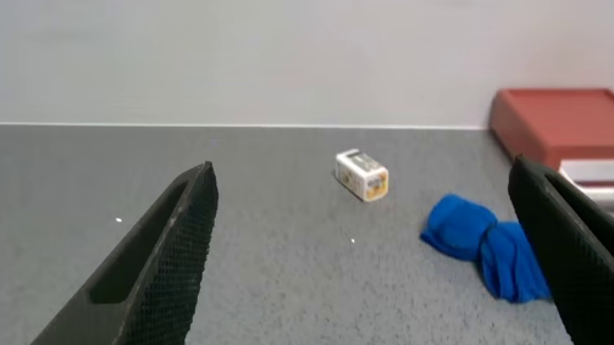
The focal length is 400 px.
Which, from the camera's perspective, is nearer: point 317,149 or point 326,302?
point 326,302

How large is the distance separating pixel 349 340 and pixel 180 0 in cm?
60.1

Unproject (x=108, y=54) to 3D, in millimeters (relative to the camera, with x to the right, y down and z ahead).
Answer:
(-358, -213, 741)

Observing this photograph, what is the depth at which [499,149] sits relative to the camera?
0.655 meters

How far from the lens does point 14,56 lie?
0.762 m

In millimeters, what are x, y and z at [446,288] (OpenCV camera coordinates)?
(149, 124, 407)

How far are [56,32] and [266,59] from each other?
0.375 meters

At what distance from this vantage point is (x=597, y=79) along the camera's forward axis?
0.652 meters

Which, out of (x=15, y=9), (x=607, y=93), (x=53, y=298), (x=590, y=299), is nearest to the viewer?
(x=590, y=299)

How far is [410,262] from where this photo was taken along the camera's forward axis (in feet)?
1.452

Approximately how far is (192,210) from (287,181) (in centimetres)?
50.8

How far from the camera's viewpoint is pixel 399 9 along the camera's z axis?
2.106 feet

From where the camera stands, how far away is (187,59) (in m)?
0.728

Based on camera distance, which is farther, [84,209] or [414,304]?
[84,209]

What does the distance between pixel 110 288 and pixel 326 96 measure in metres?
0.677

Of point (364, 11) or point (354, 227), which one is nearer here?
point (354, 227)

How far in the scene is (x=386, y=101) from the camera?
2.366 feet

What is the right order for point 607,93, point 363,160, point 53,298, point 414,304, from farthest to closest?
point 607,93, point 363,160, point 53,298, point 414,304

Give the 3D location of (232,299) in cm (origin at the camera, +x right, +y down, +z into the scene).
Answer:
(-7.7, 13.3, 41.3)

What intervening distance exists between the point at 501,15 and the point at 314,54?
312 mm

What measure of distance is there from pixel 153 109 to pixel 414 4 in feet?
1.694

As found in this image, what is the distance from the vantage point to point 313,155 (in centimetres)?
67.4

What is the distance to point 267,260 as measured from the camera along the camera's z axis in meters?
0.461
